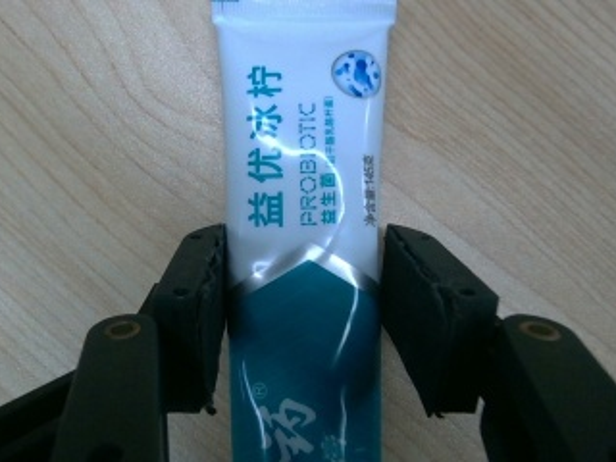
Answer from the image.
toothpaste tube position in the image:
x=305, y=193
